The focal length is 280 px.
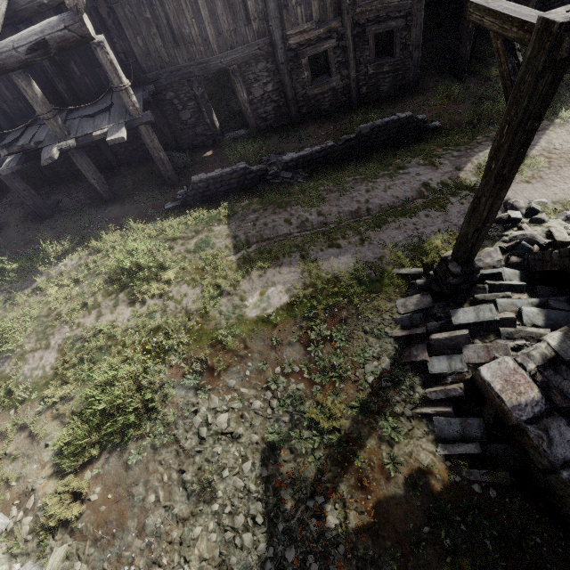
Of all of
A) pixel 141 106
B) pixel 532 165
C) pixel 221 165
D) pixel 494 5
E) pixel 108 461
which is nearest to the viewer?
pixel 494 5

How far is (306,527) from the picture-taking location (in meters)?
4.51

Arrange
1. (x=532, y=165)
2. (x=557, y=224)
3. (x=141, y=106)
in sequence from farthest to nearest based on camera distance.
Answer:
(x=141, y=106)
(x=532, y=165)
(x=557, y=224)

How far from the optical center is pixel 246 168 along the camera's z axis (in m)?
9.12

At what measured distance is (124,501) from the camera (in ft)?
16.5

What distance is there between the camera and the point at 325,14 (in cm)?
940

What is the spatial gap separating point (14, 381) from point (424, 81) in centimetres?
1698

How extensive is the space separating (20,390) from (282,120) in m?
11.9

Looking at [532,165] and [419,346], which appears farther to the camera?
[532,165]

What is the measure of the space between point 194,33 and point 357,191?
724cm

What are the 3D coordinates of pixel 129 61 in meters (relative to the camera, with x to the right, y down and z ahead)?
(-4.98, -7.18, 9.14)

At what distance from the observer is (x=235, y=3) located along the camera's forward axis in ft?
28.6

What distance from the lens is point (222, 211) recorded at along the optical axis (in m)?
9.01

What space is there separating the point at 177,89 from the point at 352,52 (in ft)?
20.9

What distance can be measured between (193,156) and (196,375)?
337 inches

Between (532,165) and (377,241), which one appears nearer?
(377,241)

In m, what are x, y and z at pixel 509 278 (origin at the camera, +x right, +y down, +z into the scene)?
(4.67, -0.14, 5.92)

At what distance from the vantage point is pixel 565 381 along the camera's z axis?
4246 millimetres

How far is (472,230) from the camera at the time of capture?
4.64m

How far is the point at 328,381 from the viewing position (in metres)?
5.66

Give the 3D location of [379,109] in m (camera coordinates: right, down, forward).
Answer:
(3.76, -6.98, 11.31)

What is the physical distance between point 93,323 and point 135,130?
25.8 ft

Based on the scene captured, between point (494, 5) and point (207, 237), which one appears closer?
point (494, 5)
